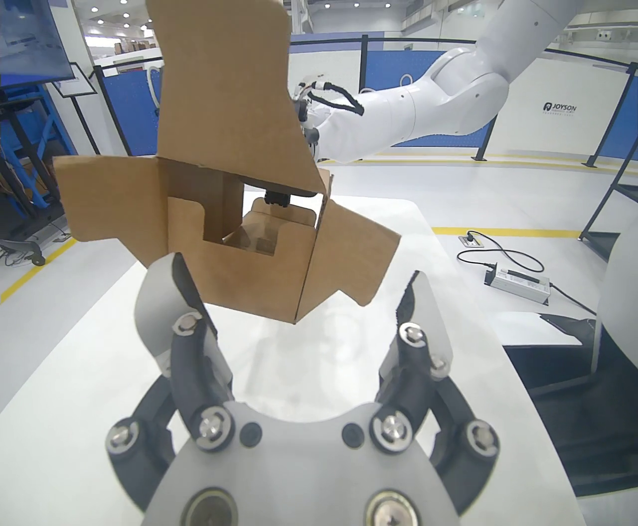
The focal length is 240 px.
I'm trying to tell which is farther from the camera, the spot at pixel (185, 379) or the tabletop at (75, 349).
the tabletop at (75, 349)

